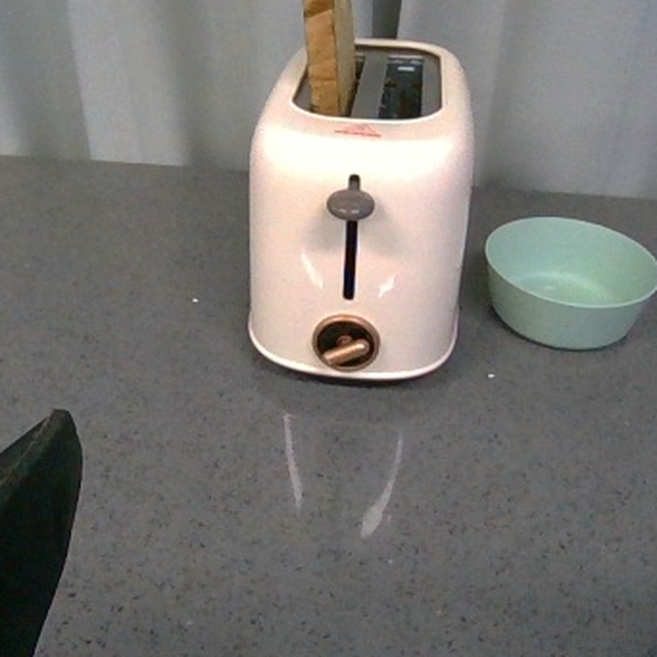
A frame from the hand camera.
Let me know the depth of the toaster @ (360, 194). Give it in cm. 39.0 centimetres
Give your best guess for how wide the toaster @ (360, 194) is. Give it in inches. 4.8 inches
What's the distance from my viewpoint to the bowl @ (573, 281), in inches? 23.2 inches
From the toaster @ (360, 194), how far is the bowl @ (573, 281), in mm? 270 millimetres
